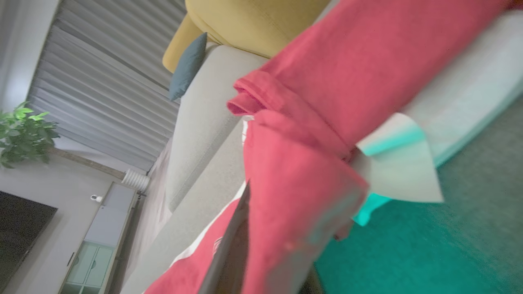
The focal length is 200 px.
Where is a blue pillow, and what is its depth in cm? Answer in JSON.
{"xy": [191, 58], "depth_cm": 145.5}
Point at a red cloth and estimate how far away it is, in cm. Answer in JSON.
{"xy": [356, 65], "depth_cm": 11.9}
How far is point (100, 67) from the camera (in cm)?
292.9
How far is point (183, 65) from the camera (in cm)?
153.2
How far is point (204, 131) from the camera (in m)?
0.573
